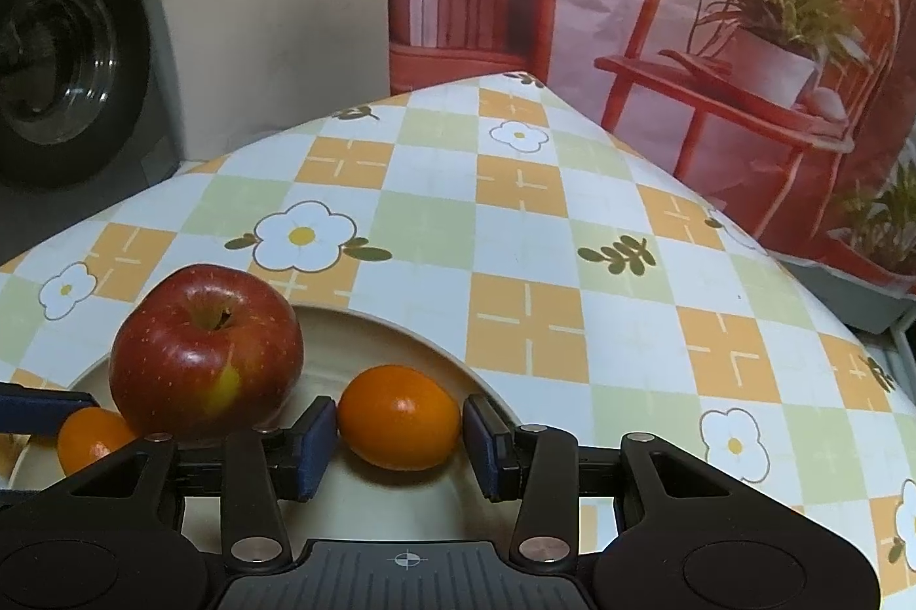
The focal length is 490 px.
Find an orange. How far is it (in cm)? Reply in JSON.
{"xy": [396, 417], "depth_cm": 13.7}
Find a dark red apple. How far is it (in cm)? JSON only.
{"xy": [207, 358], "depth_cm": 13.4}
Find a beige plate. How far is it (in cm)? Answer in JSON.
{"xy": [360, 500], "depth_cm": 16.0}
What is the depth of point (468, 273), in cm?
24.2
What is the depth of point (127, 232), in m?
0.263
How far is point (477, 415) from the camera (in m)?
0.126
